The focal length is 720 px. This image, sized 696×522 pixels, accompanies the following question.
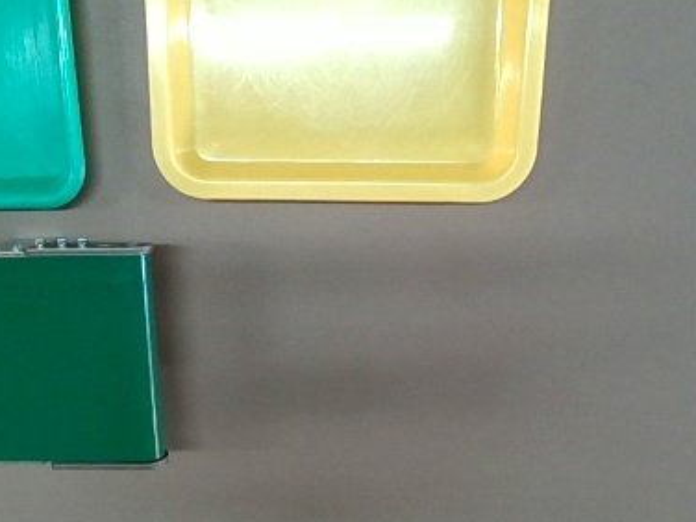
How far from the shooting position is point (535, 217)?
53.8 centimetres

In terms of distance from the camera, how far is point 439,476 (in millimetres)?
575

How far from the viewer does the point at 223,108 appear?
521 mm

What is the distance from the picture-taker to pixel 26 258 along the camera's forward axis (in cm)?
47.0

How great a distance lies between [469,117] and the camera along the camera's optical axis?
1.720 ft

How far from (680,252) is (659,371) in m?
0.09

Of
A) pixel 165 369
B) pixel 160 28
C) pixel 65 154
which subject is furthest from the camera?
pixel 165 369

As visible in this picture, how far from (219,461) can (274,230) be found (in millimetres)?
195

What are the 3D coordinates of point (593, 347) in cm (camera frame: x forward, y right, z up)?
(55.7, 18.9, -6.7)

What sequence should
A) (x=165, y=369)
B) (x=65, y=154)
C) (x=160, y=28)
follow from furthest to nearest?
(x=165, y=369) > (x=65, y=154) > (x=160, y=28)

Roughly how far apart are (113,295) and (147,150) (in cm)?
11.3

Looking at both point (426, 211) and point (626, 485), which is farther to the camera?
point (626, 485)

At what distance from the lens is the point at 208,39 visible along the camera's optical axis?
1.678 feet

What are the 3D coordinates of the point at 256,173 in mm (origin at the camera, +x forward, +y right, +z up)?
(519, -66, 62)

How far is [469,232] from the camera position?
21.23 inches

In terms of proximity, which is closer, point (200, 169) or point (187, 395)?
point (200, 169)

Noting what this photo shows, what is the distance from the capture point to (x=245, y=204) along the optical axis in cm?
53.2

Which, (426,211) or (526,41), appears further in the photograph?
(426,211)

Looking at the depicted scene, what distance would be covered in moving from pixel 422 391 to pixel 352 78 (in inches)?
9.50

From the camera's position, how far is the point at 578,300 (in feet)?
1.81

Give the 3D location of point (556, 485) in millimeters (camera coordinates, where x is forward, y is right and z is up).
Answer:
(579, 171, -184)

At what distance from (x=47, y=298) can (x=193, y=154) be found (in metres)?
0.14

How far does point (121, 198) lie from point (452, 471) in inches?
13.24
